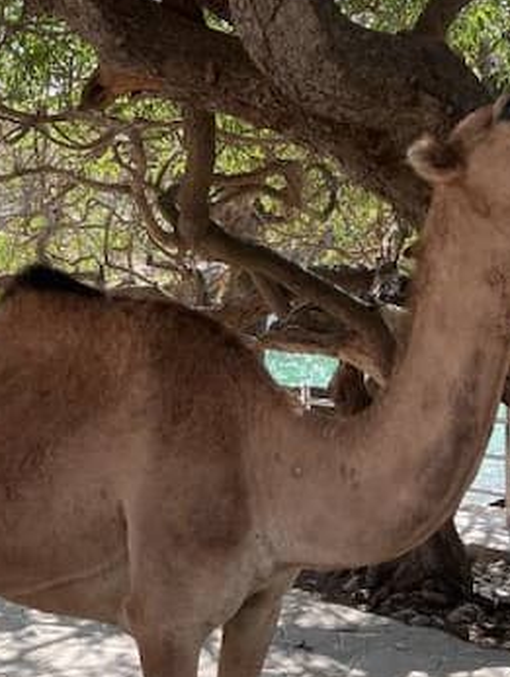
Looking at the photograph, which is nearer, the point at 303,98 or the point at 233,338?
the point at 233,338

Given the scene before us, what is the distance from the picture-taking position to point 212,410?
2.93 metres

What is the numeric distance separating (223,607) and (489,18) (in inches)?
217

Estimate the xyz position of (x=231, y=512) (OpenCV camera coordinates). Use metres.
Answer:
(-0.05, 0.39, 2.85)

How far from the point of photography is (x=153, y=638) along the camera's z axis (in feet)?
9.44

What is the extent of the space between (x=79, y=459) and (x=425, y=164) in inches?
47.1

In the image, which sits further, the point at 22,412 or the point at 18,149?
the point at 18,149

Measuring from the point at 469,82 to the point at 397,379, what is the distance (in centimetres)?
196

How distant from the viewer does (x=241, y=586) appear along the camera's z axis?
2891 millimetres

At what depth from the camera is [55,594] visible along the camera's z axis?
3.20 metres

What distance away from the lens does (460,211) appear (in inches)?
94.7

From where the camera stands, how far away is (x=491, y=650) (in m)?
6.43

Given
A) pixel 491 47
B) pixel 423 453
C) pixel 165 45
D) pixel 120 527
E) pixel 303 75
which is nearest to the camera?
pixel 423 453

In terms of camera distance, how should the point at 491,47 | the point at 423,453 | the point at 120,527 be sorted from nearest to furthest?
1. the point at 423,453
2. the point at 120,527
3. the point at 491,47

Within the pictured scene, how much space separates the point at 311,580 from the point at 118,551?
5.85m

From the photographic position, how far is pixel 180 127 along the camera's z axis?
24.6ft

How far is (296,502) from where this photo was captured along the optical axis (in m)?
2.80

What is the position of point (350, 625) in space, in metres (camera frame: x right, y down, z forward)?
(0.53, 1.58, 6.99)

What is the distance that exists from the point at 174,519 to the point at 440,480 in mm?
652

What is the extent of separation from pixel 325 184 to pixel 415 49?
5.20m

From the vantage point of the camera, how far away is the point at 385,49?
4054mm

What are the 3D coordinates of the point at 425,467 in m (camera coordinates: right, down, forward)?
(0.34, 0.26, 2.53)
